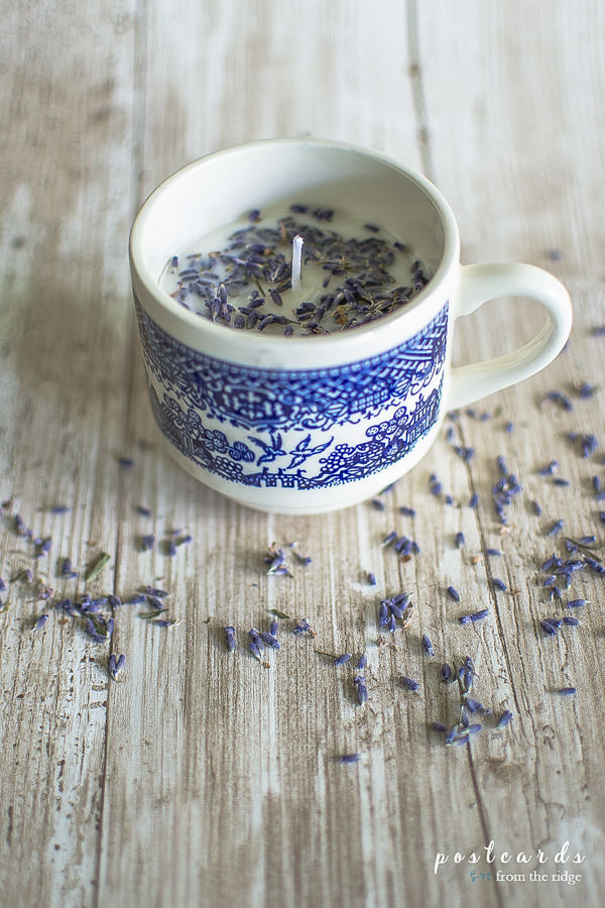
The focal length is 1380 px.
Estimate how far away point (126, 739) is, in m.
0.355
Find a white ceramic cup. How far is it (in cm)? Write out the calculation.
Location: (333, 377)
Endpoints: (142, 344), (569, 323)
Apparent span = √((569 - 142)² + (344 - 323)²) = 428 px
Real span ≈ 11.1 cm
Distance from the camera = focal length · real span / apparent span = 1380 · 11.1 / 428 = 35.8 cm
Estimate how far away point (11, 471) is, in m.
0.414
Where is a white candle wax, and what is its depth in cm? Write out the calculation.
Location: (291, 265)
Endpoints: (160, 279), (412, 257)
Apparent span = √((412 - 160)² + (279 - 257)²) = 253 px
Real span ≈ 7.1 cm
Distance from the camera = focal length · real span / apparent span = 1380 · 7.1 / 253 = 38.7 cm
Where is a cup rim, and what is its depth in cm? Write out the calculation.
Location: (316, 342)
Endpoints: (134, 278), (449, 272)
Apparent span = √((449 - 134)² + (278 - 272)²) = 315 px
Real span ≈ 7.7 cm
Distance from the camera = focal length · real span / apparent span = 1380 · 7.7 / 315 = 33.7 cm
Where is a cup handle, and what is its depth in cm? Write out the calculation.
Location: (522, 356)
Endpoints: (465, 406), (534, 267)
Apparent span = √((534 - 465)² + (406 - 267)²) = 155 px
Real span ≈ 4.1 cm
Distance from the camera = focal length · real span / apparent span = 1380 · 4.1 / 155 = 36.5 cm
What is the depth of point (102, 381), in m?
0.439
